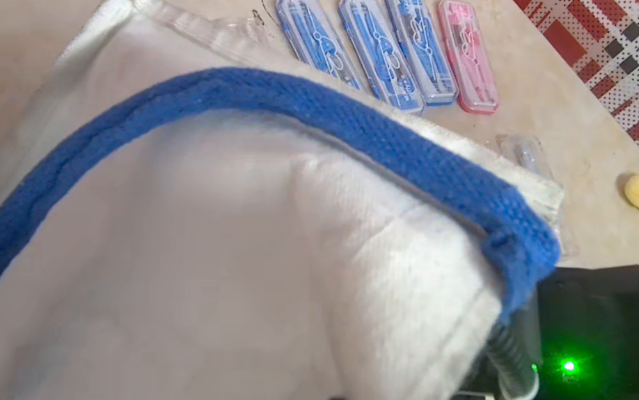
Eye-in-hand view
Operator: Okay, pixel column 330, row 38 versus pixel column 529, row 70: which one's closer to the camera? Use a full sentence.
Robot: Between pixel column 330, row 38 and pixel column 529, row 70, the one closer to the camera is pixel column 330, row 38.
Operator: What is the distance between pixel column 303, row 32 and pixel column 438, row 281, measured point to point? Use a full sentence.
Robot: As the crow flies, pixel column 303, row 32 to pixel column 438, row 281 is 17.8 inches.
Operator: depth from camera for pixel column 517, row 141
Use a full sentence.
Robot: The range from the camera to pixel column 517, row 141 is 21.1 inches.
